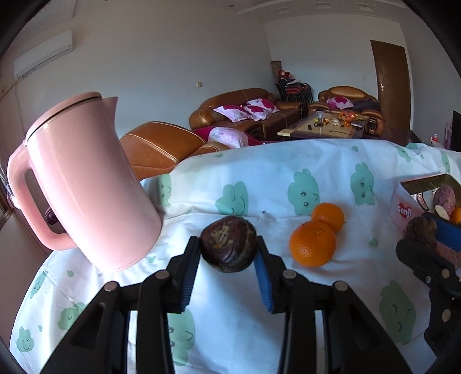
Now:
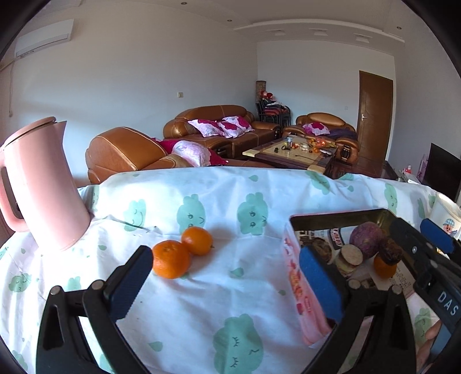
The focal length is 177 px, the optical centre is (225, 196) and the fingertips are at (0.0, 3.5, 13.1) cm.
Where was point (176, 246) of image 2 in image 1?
[324, 227]
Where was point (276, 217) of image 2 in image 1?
[379, 185]
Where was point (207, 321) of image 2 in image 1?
[368, 296]
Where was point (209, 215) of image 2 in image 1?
[323, 190]
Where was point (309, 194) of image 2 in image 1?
[398, 163]
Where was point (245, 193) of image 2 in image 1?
[353, 164]
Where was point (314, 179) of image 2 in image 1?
[397, 148]
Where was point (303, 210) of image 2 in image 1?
[396, 178]
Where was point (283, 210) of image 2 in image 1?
[384, 179]
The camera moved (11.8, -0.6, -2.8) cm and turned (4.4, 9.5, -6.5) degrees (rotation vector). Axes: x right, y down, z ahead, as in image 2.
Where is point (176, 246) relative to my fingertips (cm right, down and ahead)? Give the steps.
In image 1: (324, 227)
Lens distortion: too large to triangulate
Depth ≈ 18.4 cm
Right of the camera ≈ -5.4 cm
Down from the camera ≈ 5.5 cm
From the fingertips = (right, down, depth) − fingertips = (-5.4, 5.5, 18.4) − (0.0, 3.5, 13.1) = (-5.4, 2.0, 5.3) cm
Would closing now pinch that exact spot? no
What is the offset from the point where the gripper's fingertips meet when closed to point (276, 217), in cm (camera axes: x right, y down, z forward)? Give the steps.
In image 1: (379, 185)
Lens distortion: too large to triangulate
Depth ≈ 24.3 cm
Right of the camera ≈ 7.3 cm
Down from the camera ≈ 2.9 cm
From the fingertips = (right, down, depth) − fingertips = (7.3, 2.9, 24.3) − (0.0, 3.5, 13.1) = (7.3, -0.6, 11.2) cm
Would closing now pinch that exact spot? no
